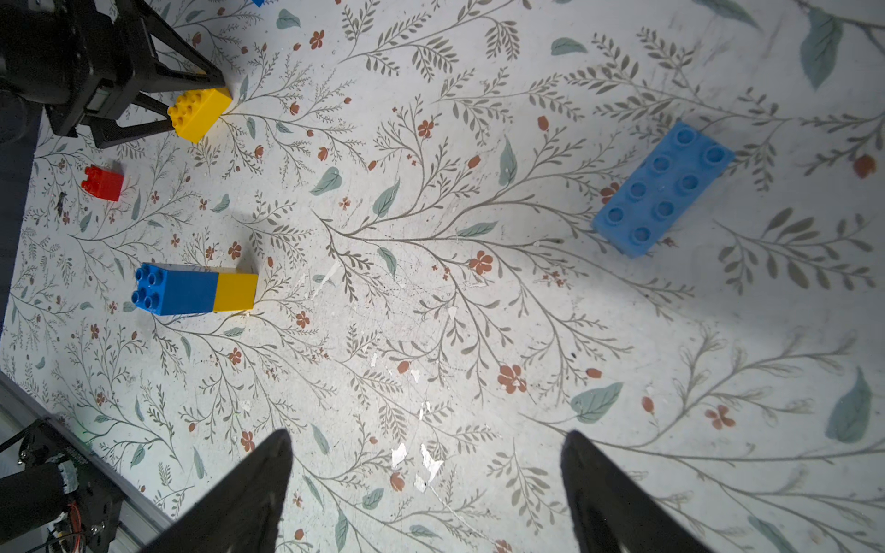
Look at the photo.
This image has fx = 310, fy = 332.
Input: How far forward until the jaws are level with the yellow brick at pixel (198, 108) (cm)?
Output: I'd say 27.6 cm.
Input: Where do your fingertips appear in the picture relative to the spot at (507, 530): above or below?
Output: The fingertips appear above the spot at (507, 530) in the picture.
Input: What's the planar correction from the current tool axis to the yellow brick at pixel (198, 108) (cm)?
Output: It's 23.1 cm left and 8.5 cm up.
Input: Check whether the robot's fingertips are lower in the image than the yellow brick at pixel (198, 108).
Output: Yes.
